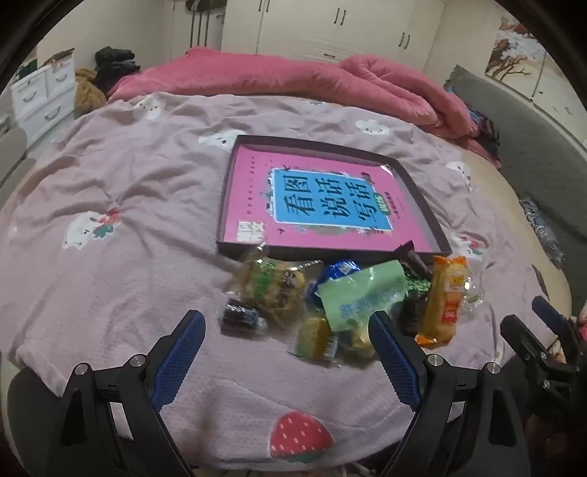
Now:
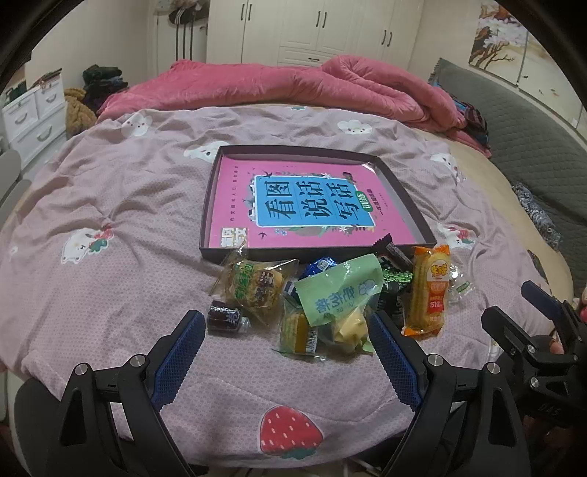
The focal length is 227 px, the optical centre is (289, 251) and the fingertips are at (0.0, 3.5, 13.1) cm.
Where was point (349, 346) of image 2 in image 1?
[367, 352]
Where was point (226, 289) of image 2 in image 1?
[243, 287]
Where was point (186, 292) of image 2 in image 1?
[200, 288]
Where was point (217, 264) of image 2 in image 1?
[235, 259]
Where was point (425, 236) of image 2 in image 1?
[440, 245]
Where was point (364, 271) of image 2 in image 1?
[388, 278]
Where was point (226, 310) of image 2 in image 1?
[244, 310]
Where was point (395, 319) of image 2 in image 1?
[410, 327]
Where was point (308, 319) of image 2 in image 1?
[330, 324]
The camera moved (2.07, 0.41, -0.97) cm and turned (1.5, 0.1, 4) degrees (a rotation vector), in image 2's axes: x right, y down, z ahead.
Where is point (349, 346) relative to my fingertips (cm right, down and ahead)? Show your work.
Match in image 1: (367, 352)
Lens distortion: too large to triangulate
Depth by eye ~ 17.9 cm
Right of the camera ~ 5.2 cm
Down from the camera ~ 8.2 cm
From the fingertips = (right, down, depth) - fingertips = (5.2, 8.2, 17.9) - (0.0, 3.5, 13.1) = (5.2, 4.7, 4.8) cm
Would the fingertips close on that exact spot? no
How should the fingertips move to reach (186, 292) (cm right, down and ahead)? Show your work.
Match in image 1: (200, 288)
Lens distortion: too large to triangulate
Depth by eye ~ 20.7 cm
Right of the camera ~ -10.1 cm
Down from the camera ~ 4.1 cm
From the fingertips = (right, down, depth) - fingertips = (-10.1, 4.1, 20.7) - (0.0, 3.5, 13.1) = (-10.1, 0.6, 7.6) cm
Would the fingertips close on that exact spot? no
